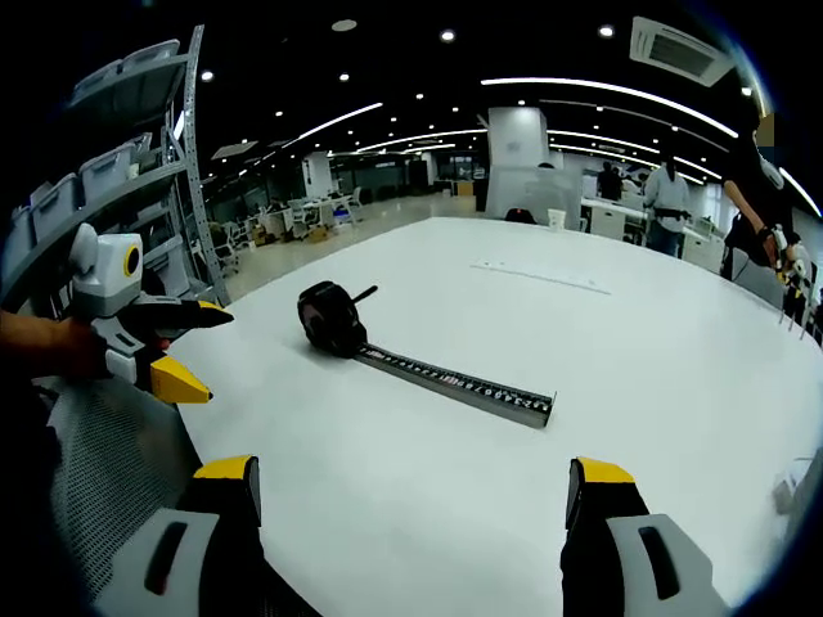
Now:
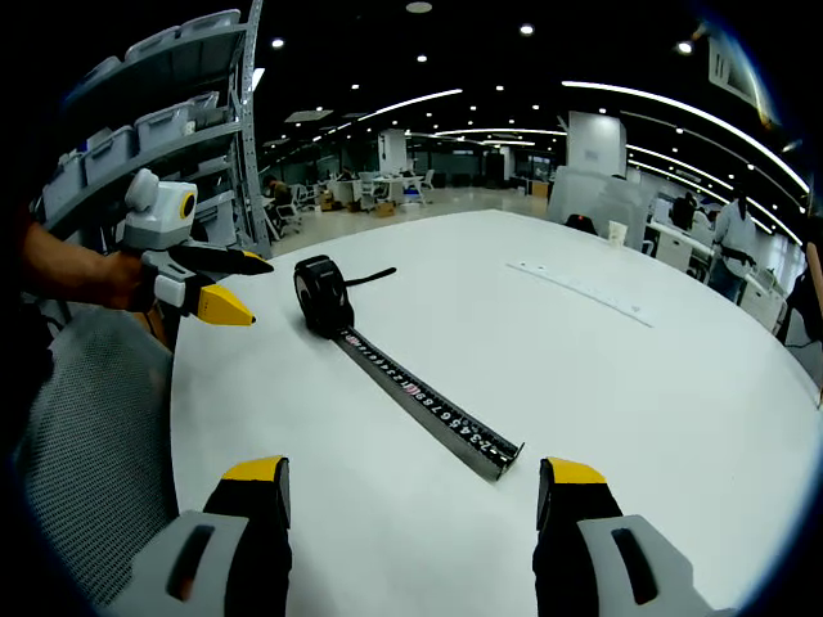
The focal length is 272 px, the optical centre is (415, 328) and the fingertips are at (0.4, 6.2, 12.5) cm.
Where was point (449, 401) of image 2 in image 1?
[484, 380]
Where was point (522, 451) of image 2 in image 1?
[555, 401]
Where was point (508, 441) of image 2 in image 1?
[543, 395]
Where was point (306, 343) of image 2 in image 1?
[325, 367]
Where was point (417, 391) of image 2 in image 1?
[455, 380]
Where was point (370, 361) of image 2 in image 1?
[402, 368]
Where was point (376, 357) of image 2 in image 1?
[405, 364]
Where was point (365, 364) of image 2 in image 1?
[398, 372]
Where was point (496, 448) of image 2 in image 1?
[537, 402]
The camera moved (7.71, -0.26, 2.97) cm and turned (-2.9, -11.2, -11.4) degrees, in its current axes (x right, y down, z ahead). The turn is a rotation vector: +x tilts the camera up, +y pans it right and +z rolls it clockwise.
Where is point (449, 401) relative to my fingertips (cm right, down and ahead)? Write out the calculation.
In image 1: (484, 380)
Lens distortion: small
With the camera's turn undone = (484, 380) rotated by (2.9, 11.2, 11.4) degrees = (532, 388)
Disparity in x = 532 − 449 = 83 px
Pixels from centre = 532 − 415 = 117 px
Depth = (focal length × move right − pixels from centre × move ahead) ÷ disparity = (272 × 7.71 − 117 × 2.97) ÷ 83 = (2097.12 − 347.49) ÷ 83 = 1749.63 ÷ 83 = 21.1 cm
Right of the camera ≈ 2.7 cm
Down from the camera ≈ 5.8 cm
Offset = (right, down, depth) − fingertips = (2.7, 5.8, 21.1) − (0.4, 6.2, 12.5) = (2.3, -0.4, 8.6) cm
Between the fingers? no
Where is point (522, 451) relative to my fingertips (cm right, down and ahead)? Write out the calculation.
In image 1: (555, 401)
Lens distortion: too large to triangulate
Depth ≈ 17.6 cm
Right of the camera ≈ 7.9 cm
Down from the camera ≈ 9.1 cm
Offset = (right, down, depth) − fingertips = (7.9, 9.1, 17.6) − (0.4, 6.2, 12.5) = (7.5, 2.9, 5.1) cm
Between the fingers? no
